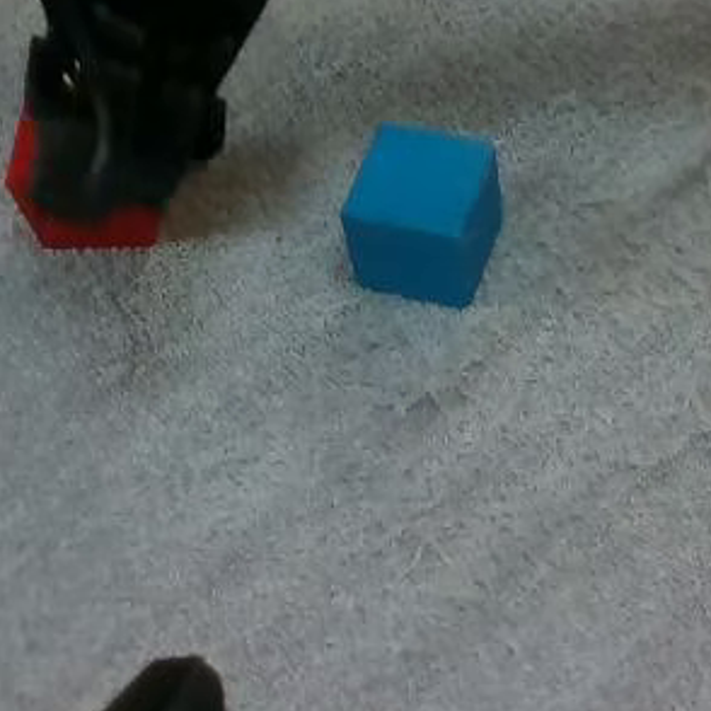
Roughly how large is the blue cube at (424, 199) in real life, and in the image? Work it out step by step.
Actual size ≈ 5.5 cm
Endpoints: (405, 297), (439, 131)
Size in pixels = √((439 − 405)² + (297 − 131)²) = 169 px
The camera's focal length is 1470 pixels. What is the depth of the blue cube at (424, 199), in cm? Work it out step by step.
Depth = focal length × actual size / size in pixels = 1470 × 5.5 / 169 = 47.8 cm
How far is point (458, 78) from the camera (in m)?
0.533
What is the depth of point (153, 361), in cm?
47.4
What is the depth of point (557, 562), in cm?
42.4
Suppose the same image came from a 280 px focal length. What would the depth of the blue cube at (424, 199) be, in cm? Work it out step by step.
Depth = focal length × actual size / size in pixels = 280 × 5.5 / 169 = 9.1 cm
